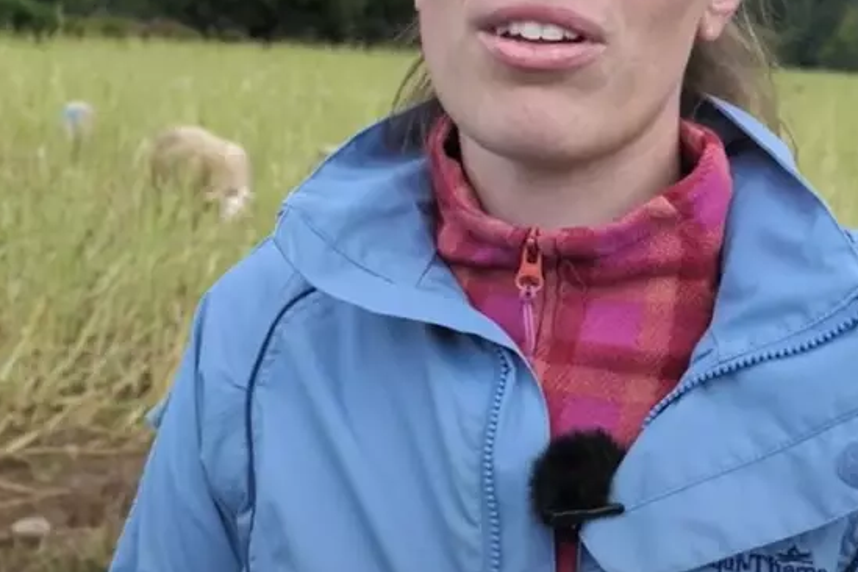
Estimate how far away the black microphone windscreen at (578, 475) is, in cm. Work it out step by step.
Edge pixels: (575, 430), (575, 530)
Real span: about 5.7 cm
Span in the image = 530 - 430 = 100 px
Focal length: about 1320 px
Distance from the camera = focal length * real span / span in the image = 1320 * 5.7 / 100 = 75.2 cm
